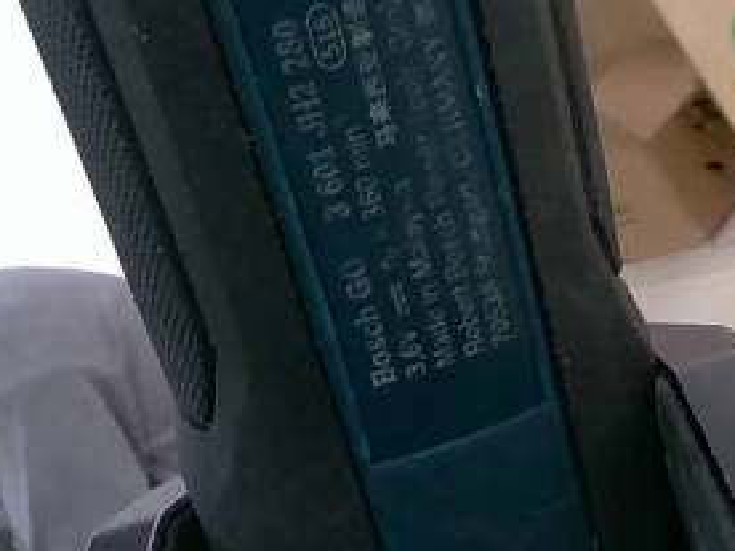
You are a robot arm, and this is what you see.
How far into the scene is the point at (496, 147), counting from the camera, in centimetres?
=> Maybe 6.1 centimetres.
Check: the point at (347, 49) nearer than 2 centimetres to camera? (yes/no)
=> no
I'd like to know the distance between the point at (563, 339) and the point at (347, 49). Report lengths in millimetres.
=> Somewhere around 22 millimetres.
